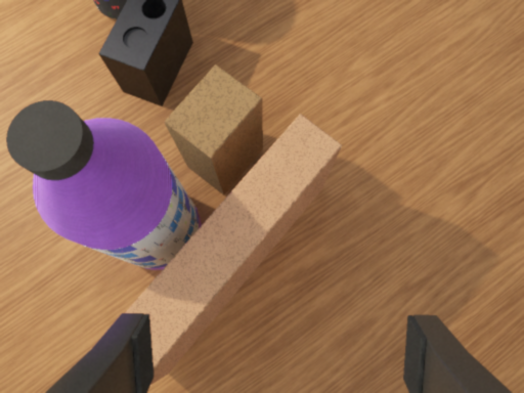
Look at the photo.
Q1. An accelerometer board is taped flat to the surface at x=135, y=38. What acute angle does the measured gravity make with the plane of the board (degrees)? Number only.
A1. 90

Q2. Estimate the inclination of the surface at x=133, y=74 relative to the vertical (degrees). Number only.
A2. 0

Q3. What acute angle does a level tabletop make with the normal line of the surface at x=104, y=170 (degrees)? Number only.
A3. 27

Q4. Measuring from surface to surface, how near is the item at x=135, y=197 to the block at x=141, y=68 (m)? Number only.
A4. 0.073

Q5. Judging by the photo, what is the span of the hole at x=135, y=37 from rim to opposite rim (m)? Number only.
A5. 0.019

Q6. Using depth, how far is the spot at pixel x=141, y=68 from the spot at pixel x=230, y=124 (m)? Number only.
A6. 0.098

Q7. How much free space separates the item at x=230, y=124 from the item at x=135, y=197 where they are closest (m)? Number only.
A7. 0.019

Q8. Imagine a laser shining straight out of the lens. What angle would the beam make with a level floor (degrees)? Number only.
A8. 76

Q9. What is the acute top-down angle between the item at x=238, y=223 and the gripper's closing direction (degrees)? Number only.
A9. 50

